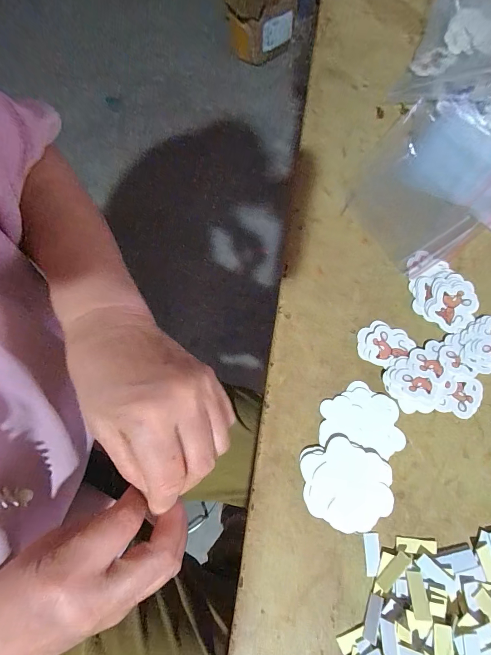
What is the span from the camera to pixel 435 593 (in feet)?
0.60

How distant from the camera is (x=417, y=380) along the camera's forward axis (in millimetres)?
248

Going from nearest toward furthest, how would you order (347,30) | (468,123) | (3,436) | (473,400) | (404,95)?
(3,436) < (473,400) < (468,123) < (404,95) < (347,30)

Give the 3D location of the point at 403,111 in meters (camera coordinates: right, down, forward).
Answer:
(0.159, -0.204, 0.368)

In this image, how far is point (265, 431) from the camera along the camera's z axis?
0.804 ft

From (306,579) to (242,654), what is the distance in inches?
2.50

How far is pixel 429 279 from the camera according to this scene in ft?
0.94

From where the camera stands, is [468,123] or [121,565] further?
[468,123]

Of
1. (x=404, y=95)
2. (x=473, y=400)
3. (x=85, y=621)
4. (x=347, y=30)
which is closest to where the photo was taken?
(x=85, y=621)

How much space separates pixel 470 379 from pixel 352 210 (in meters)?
0.18

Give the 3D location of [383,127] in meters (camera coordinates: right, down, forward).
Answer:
(0.138, -0.186, 0.362)

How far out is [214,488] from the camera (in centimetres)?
36.7

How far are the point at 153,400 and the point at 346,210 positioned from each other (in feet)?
0.81

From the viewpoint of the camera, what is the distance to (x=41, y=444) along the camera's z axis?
248mm

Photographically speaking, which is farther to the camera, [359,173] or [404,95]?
[404,95]

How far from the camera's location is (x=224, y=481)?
0.35 metres

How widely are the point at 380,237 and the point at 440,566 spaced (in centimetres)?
26.7

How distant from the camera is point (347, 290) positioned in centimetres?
29.1

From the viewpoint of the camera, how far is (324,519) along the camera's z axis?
0.704ft

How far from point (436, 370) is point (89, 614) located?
0.28 meters

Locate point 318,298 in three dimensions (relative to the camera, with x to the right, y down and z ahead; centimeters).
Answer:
(6.4, -1.9, 28.9)

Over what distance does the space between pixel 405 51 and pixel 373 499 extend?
18.00 inches

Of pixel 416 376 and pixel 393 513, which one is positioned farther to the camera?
pixel 416 376
